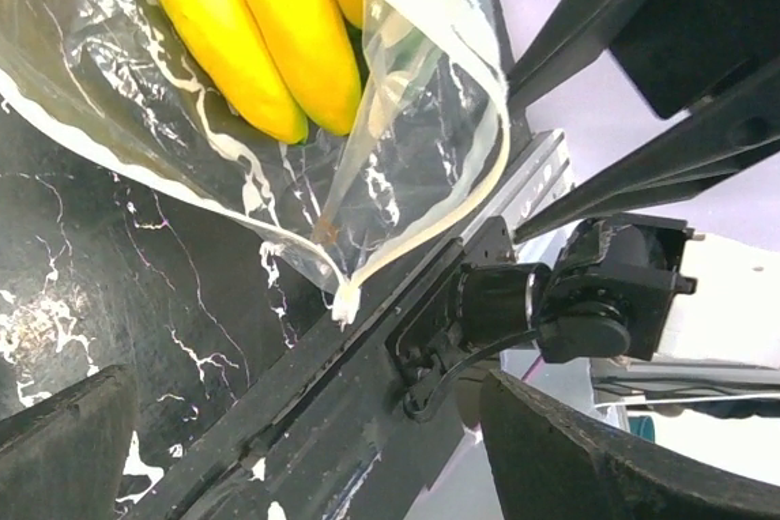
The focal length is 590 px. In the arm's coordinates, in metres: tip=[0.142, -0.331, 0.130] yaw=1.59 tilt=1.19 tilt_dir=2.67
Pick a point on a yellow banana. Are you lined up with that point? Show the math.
Yellow banana: pixel (351, 7)
Where the gripper would land if lowered vertically: (77, 375)
Gap right in the image ≈ 0.066 m
Gap up in the image ≈ 0.146 m
Image right, in the arm's axes = (cos(yaw), sin(yaw)) = (cos(1.59), sin(1.59)) = (-0.019, 1.000)
Image up, in the arm's axes = (-sin(yaw), cos(yaw)) = (-1.000, -0.019)
Move = gap right × image right + gap up × image up = 0.066 × (-0.019, 1.000) + 0.146 × (-1.000, -0.019) = (-0.147, 0.063) m
Goal = tip + move = (0.142, -0.331) + (-0.147, 0.063) = (-0.005, -0.268) m
Length of the move = √((-0.147)² + 0.063²) = 0.160 m
Lined up (within 0.02 m)? 0.160 ≥ 0.02, so no
